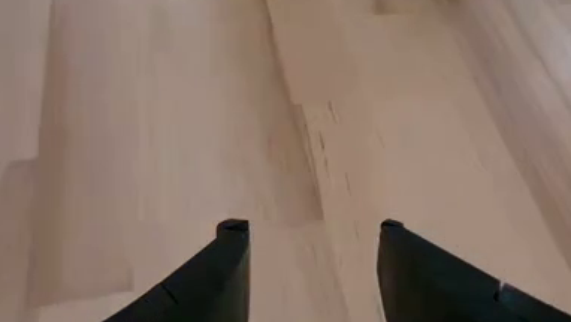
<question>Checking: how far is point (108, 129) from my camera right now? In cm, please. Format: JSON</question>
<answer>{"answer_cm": 25.7}</answer>
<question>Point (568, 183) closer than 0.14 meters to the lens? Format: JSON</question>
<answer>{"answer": false}</answer>
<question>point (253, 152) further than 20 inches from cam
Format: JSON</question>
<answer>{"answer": false}</answer>
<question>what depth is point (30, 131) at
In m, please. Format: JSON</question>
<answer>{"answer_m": 0.254}</answer>
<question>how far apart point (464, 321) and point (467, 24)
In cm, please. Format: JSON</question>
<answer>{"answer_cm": 28.9}</answer>
